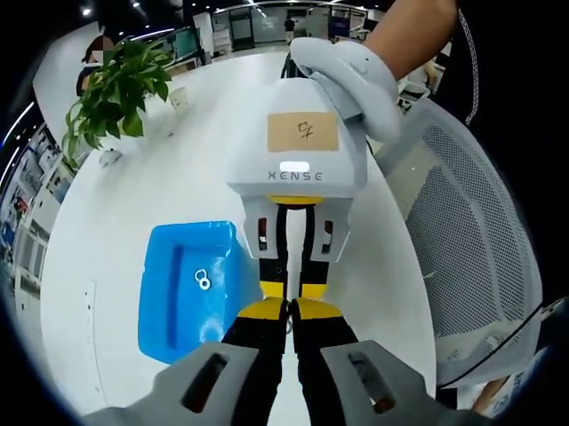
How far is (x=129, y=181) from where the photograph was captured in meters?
0.339

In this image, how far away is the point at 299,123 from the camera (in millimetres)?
63

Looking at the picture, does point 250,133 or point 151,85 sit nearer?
point 250,133

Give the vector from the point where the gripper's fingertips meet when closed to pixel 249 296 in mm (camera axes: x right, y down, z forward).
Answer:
(-50, 42, 92)

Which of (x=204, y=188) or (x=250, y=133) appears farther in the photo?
(x=204, y=188)

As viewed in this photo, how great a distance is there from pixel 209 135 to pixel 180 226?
288 mm

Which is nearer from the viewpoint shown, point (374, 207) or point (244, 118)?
point (244, 118)

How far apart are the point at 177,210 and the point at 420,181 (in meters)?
0.437

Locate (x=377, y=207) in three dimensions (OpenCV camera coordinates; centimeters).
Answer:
(13.8, -1.0, 26.9)

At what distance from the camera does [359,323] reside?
0.183 metres

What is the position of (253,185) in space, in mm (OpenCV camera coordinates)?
(-13, -11, 70)

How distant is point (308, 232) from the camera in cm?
15.0

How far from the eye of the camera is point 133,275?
21.8 cm

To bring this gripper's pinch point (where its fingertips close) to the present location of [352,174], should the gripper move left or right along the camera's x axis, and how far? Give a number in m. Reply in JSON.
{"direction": "right", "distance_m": 0.020}

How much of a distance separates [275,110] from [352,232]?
0.712 ft

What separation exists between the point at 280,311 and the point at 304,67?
123 mm

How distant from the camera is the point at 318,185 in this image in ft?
0.217

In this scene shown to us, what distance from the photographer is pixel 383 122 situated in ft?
0.200

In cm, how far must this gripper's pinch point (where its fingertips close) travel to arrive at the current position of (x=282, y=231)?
5.8

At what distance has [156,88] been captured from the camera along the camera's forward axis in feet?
1.057

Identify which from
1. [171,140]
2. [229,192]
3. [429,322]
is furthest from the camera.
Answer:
[171,140]

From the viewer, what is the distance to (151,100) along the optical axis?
0.711 m

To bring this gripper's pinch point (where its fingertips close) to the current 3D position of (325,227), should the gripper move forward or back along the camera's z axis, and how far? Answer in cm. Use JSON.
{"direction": "forward", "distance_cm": 2.6}

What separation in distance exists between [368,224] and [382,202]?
52mm

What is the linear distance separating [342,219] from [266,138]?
0.093m

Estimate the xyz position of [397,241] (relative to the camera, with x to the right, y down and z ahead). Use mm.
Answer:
(158, 40, 236)

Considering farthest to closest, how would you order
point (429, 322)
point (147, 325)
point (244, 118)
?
point (429, 322)
point (147, 325)
point (244, 118)
